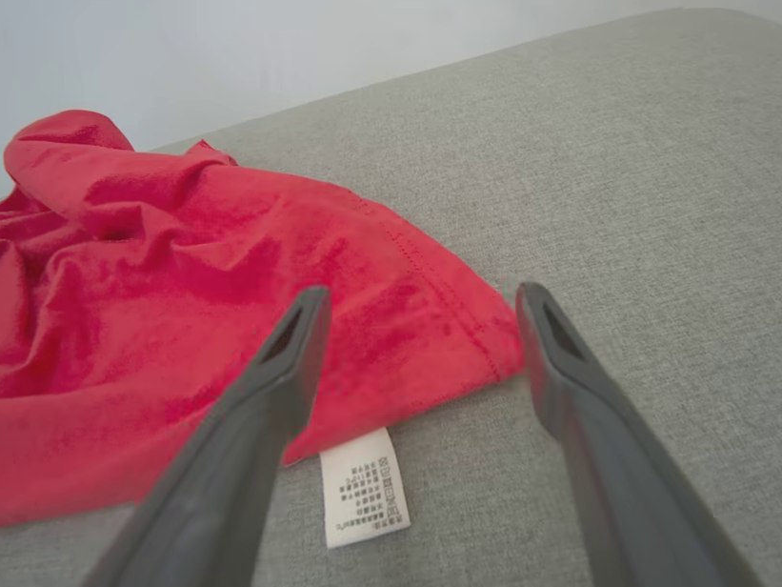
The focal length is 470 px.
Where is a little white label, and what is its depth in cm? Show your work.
Location: (363, 490)
Opposite edges: (347, 442), (370, 539)
Size in pixels = √((370 - 347)² + (539 - 442)²) = 100 px
True size ≈ 3.2 cm
Depth = focal length × true size / size in pixels = 470 × 3.2 / 100 = 15.0 cm
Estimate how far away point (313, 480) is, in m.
0.16
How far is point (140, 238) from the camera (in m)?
0.22
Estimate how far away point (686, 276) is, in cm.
17.8
